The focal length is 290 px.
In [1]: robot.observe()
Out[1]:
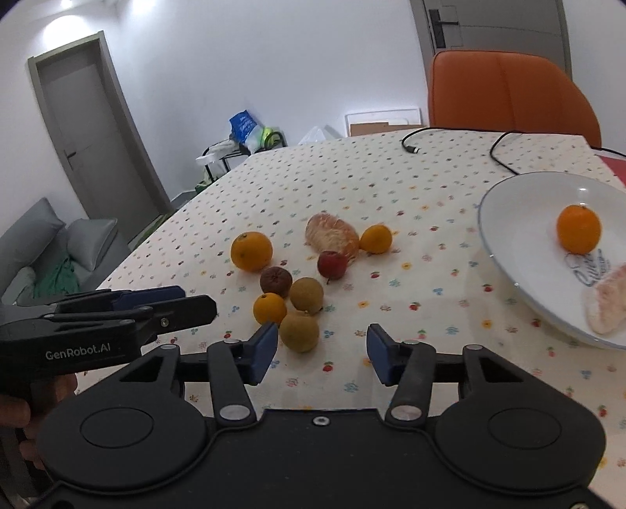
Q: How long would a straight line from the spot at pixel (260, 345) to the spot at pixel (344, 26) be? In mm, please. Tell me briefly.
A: Around 1787mm.
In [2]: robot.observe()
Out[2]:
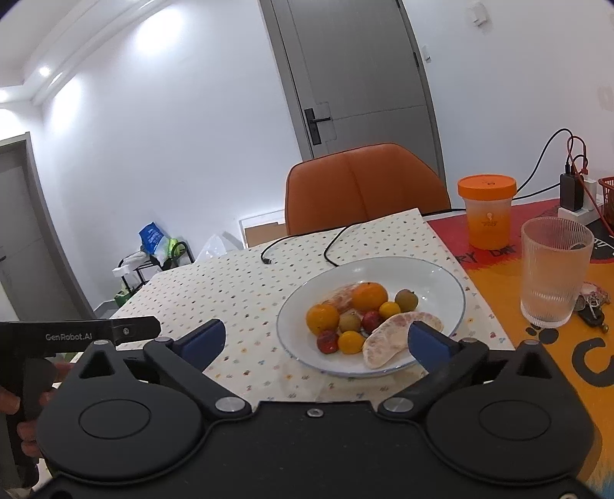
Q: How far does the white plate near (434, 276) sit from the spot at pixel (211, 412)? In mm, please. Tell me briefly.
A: approx 320mm
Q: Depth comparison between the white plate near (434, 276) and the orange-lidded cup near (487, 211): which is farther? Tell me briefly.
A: The orange-lidded cup lies farther out.
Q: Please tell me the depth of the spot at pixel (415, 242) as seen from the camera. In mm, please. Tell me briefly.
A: Maybe 496mm.
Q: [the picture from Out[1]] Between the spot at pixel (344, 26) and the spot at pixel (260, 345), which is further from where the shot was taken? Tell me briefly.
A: I'd go with the spot at pixel (344, 26).
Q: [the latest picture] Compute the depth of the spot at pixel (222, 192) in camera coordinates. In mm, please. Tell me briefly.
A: Roughly 1854mm.
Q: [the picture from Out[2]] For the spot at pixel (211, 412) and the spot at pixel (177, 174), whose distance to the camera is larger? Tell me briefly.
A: The spot at pixel (177, 174) is the farther one.
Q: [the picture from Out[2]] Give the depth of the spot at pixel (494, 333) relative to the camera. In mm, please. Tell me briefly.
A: The spot at pixel (494, 333) sits about 246mm away.
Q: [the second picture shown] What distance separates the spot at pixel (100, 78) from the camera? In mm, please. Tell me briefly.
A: Approximately 1469mm.
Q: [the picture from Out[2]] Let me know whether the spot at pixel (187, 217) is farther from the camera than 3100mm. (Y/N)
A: N
